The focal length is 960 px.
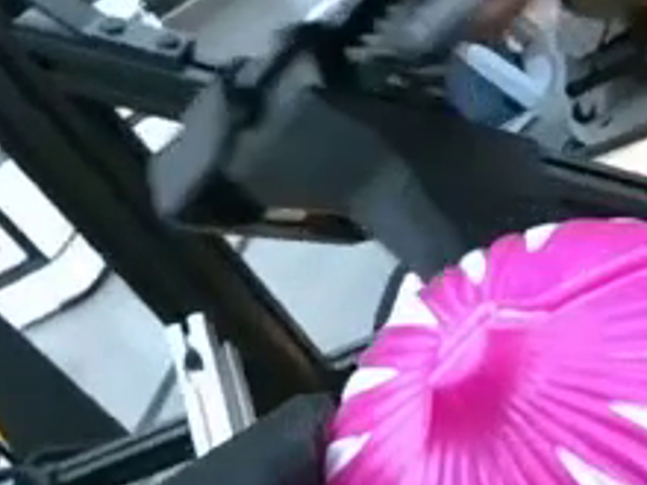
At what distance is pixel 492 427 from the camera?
81 mm

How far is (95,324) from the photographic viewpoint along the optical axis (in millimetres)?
3526

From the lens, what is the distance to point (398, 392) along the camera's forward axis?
0.09 meters

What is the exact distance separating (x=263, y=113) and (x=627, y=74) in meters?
2.25

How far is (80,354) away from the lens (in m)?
3.38

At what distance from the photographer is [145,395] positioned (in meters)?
2.79

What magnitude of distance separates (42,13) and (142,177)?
0.227 feet

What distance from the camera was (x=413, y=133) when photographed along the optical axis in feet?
0.57

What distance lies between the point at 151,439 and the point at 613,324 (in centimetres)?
48.8

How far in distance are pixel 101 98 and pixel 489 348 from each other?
292 millimetres

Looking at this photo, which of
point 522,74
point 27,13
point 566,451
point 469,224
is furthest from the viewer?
point 522,74

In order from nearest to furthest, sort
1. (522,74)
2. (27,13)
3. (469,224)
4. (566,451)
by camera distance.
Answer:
(566,451), (469,224), (27,13), (522,74)

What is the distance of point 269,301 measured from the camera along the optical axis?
0.41 meters

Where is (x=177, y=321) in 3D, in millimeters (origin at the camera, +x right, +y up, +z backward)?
(-58, -33, -408)

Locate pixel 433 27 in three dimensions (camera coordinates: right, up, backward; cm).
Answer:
(2.1, 3.9, -17.5)

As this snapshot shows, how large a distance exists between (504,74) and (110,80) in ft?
5.46

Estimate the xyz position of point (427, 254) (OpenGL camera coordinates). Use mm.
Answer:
(18, -2, -162)

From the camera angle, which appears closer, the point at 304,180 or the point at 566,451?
the point at 566,451

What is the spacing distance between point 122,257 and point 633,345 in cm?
33.1

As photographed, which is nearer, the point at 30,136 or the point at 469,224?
the point at 469,224

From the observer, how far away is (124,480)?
1.776ft

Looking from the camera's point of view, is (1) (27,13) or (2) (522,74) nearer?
(1) (27,13)

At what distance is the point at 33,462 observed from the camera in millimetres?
581
